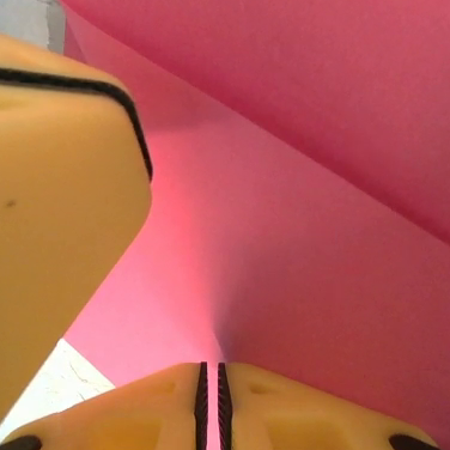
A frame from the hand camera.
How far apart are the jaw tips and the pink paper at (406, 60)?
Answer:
69 mm
